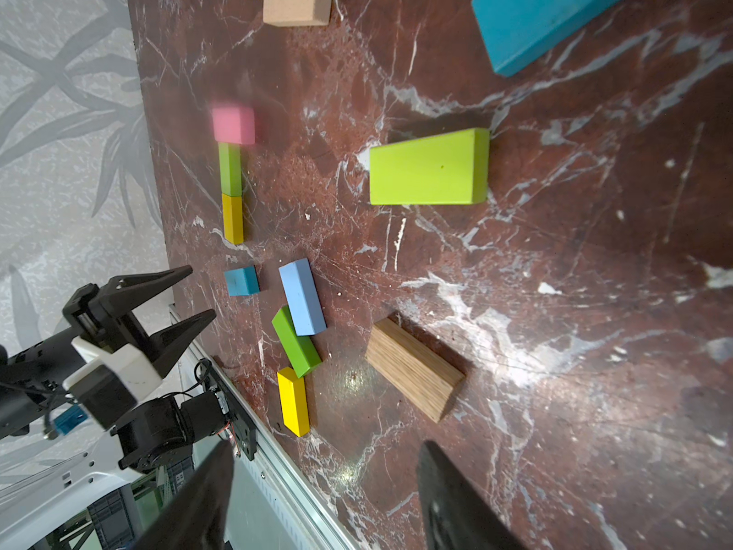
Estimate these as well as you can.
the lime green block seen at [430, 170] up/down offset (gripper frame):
Up 6 cm
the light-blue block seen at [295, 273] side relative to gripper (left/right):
Left
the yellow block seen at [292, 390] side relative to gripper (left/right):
Left
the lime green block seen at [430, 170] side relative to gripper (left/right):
Right
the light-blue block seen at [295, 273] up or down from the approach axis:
Down
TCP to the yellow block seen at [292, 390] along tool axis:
17 cm
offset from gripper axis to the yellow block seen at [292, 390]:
Left 3 cm, down 15 cm
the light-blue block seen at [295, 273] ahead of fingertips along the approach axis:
17 cm
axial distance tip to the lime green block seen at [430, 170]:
9 cm
